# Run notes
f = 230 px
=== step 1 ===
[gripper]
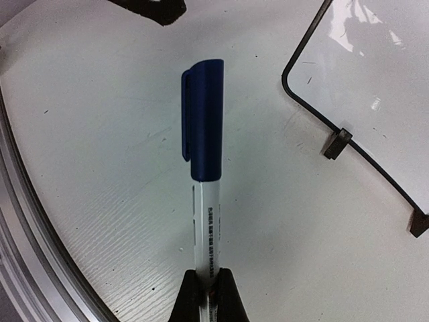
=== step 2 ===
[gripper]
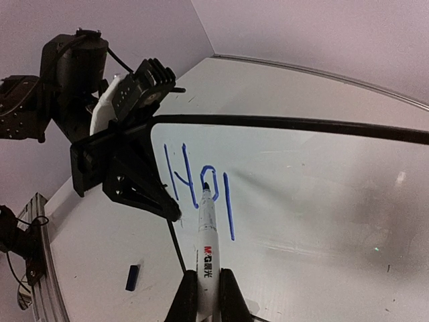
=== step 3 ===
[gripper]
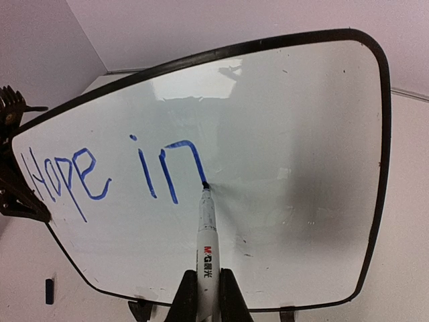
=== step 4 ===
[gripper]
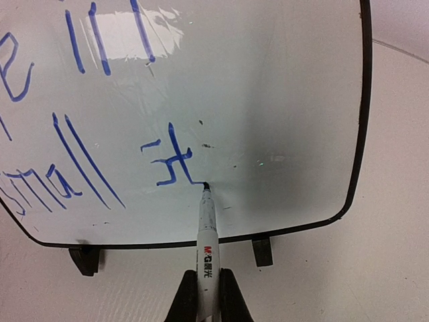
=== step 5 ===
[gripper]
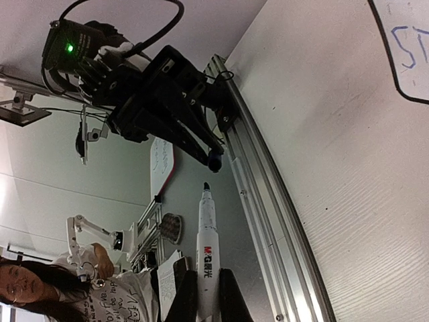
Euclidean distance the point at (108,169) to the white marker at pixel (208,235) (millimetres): 1691
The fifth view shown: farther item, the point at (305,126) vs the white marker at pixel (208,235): point at (305,126)
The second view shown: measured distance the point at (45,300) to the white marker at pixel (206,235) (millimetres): 475
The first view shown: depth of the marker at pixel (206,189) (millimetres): 81
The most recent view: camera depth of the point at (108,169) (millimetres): 1615
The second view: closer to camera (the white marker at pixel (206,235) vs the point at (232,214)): white marker at pixel (206,235)
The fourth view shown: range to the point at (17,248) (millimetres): 210
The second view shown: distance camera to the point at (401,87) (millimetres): 345
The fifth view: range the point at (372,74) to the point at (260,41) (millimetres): 349
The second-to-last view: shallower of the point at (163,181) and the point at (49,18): point at (49,18)
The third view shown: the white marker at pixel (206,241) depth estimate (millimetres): 98
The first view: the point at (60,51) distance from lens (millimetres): 258
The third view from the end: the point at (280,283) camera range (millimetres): 159
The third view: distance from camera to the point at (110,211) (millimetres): 163
